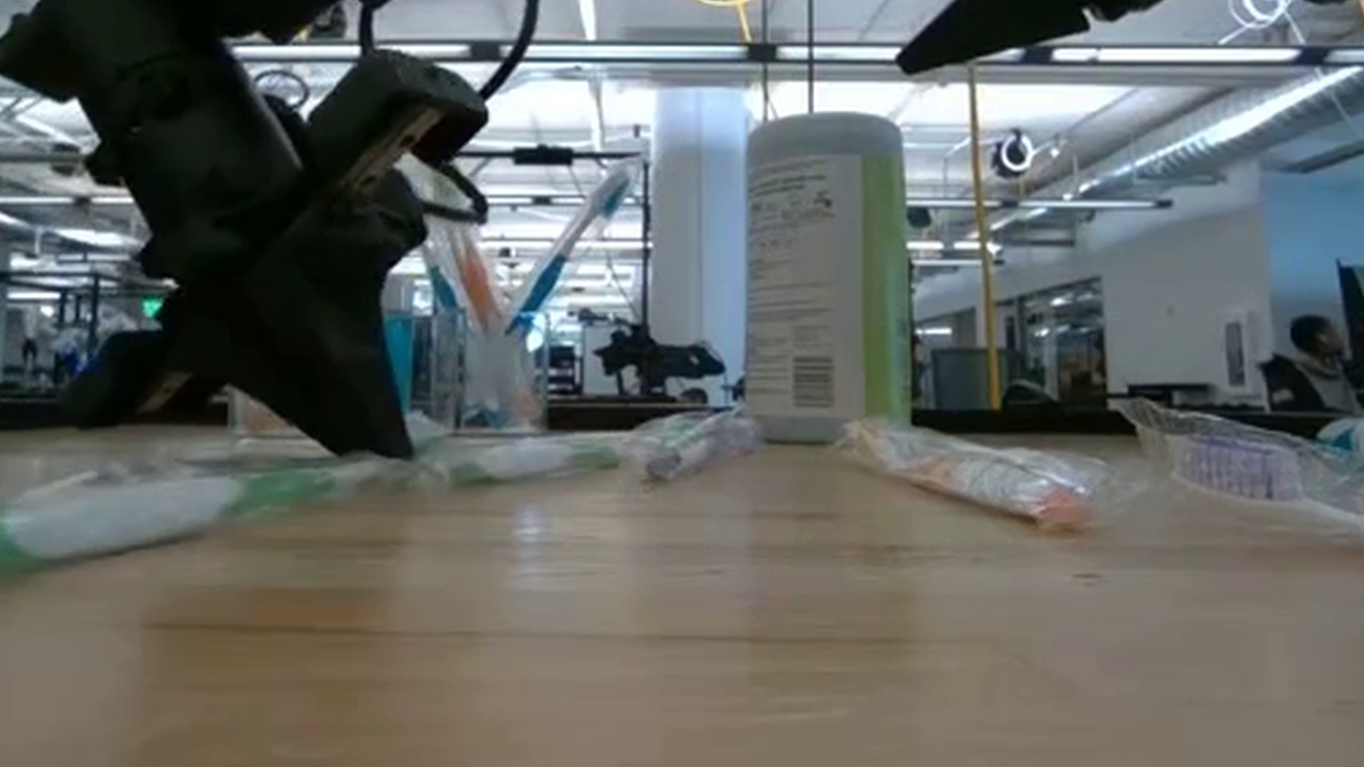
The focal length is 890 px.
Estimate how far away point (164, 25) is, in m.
0.31
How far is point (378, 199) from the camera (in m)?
0.34
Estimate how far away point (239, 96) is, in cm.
31.0
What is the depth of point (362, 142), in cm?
28.4
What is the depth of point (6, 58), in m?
0.32
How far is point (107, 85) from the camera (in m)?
0.30
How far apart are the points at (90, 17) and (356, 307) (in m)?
0.14
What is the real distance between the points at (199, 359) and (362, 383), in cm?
5.4
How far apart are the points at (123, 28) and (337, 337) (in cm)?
13.4
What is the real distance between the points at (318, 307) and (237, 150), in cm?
6.2
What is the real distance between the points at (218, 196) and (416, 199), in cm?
9.7
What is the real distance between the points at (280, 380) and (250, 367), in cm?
1.1
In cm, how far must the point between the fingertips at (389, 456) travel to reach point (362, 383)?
2.6
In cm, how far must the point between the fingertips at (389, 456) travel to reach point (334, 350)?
3.9
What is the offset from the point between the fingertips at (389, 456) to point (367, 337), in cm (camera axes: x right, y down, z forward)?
-0.9, -3.9, 0.7
